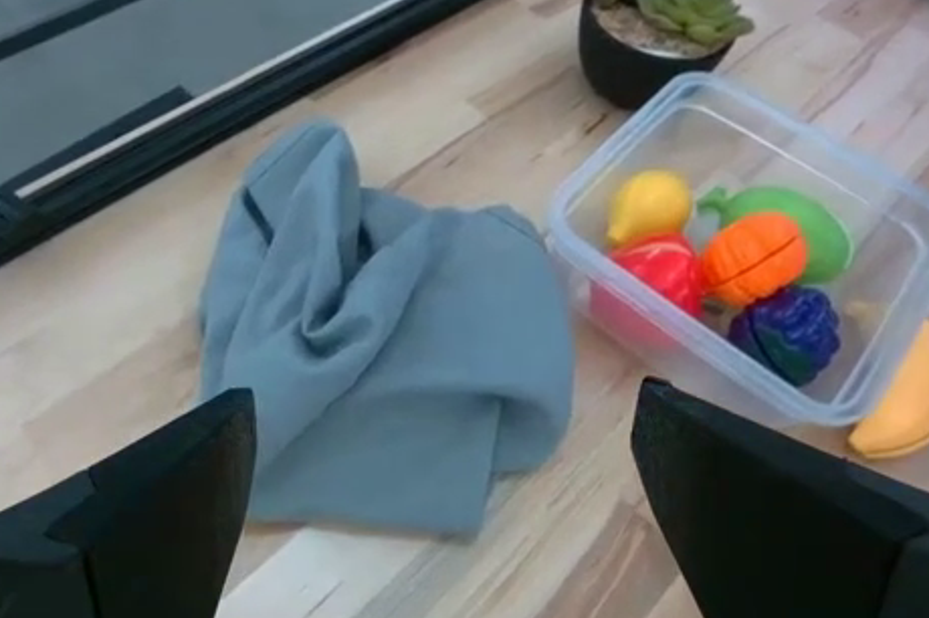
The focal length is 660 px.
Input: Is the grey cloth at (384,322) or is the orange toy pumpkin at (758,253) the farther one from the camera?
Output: The orange toy pumpkin
